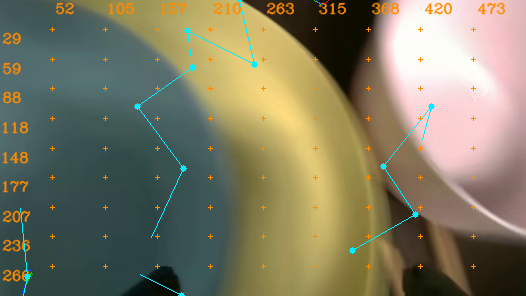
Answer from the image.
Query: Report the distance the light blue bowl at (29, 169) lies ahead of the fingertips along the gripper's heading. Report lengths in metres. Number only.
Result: 0.045
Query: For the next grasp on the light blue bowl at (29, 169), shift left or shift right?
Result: left
